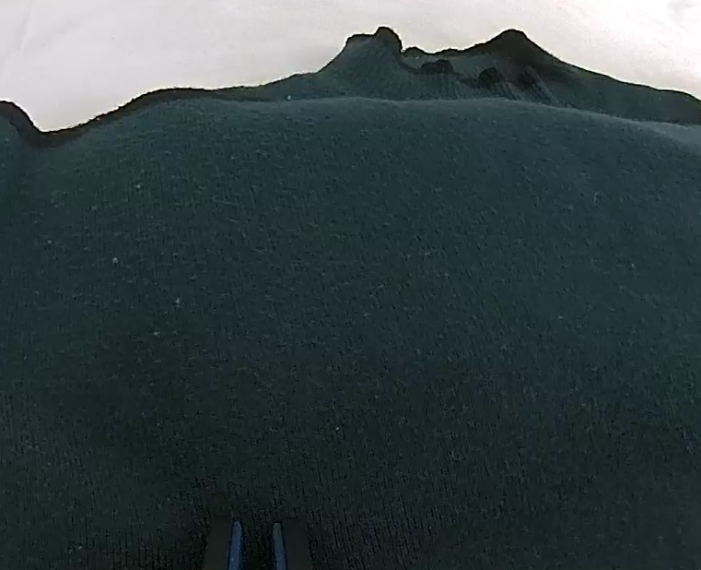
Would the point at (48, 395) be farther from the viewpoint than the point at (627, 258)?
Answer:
no
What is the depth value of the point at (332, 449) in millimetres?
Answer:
121
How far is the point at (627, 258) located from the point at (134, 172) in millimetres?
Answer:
154
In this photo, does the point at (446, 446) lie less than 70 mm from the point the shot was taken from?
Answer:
no
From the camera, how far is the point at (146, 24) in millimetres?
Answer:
336
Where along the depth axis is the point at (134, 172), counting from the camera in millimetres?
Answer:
164
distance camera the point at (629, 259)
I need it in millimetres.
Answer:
165
